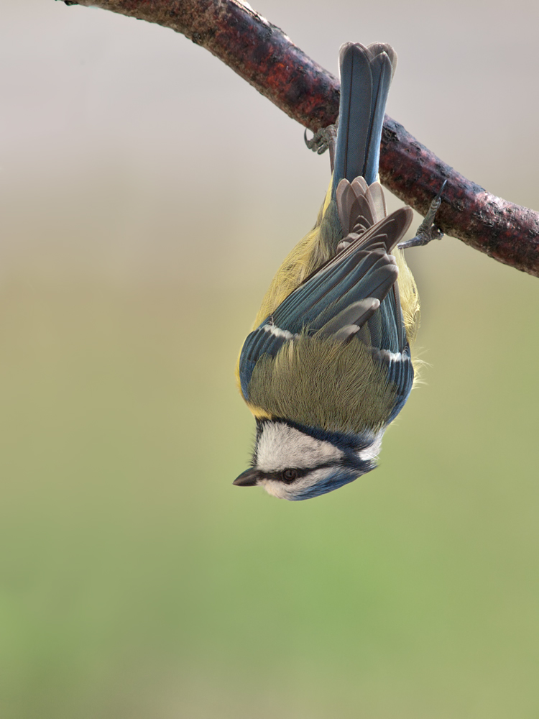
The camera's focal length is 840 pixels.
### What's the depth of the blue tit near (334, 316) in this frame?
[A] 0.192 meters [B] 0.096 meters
A

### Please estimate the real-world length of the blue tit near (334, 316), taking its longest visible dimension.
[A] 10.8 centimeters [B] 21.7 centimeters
A

